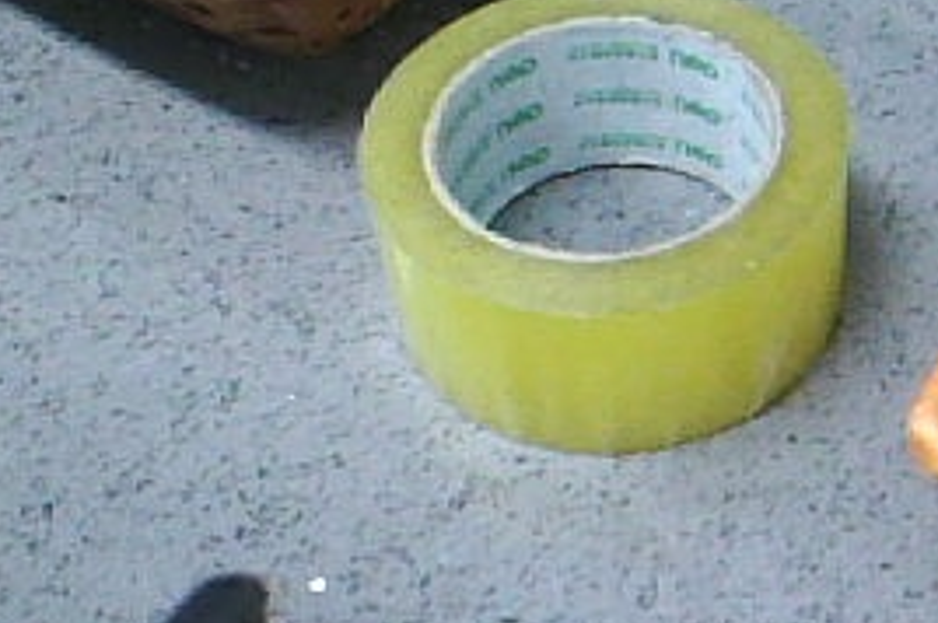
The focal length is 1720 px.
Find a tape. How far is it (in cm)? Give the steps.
Pixel: (652, 344)
Opposite edges: (372, 215), (845, 215)
Span in the image = 845 - 372 = 473 px
Physical span ≈ 10.3 cm
Depth = focal length * physical span / span in the image = 1720 * 10.3 / 473 = 37.5 cm
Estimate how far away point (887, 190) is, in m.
0.44
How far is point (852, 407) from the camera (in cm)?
38.9
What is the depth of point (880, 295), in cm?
41.2
